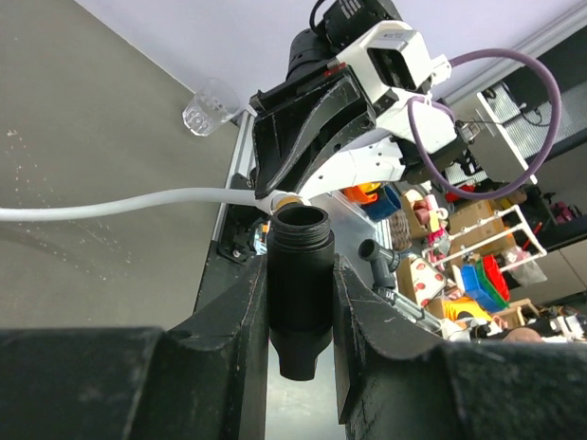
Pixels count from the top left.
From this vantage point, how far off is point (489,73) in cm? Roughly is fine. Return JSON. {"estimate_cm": 80}
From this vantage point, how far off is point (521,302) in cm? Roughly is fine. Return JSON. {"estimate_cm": 303}
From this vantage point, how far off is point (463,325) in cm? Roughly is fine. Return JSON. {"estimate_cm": 107}
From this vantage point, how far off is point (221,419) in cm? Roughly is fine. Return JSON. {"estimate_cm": 6}
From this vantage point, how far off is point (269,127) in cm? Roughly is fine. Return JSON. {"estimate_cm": 33}
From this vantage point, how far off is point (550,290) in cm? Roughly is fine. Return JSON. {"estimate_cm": 404}
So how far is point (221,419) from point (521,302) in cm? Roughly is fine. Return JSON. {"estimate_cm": 359}
